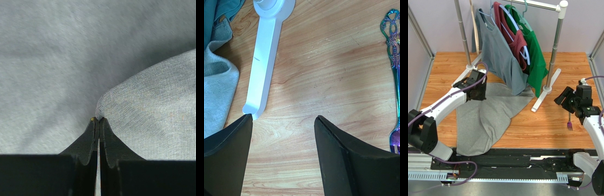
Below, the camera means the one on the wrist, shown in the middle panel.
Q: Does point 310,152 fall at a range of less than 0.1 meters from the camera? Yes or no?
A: No.
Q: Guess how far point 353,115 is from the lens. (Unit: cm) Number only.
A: 24.6
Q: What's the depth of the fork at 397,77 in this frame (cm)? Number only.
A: 21.9
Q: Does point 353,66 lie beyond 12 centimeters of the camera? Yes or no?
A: Yes.
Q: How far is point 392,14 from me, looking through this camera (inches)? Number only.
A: 8.3
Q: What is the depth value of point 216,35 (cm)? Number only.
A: 30.7
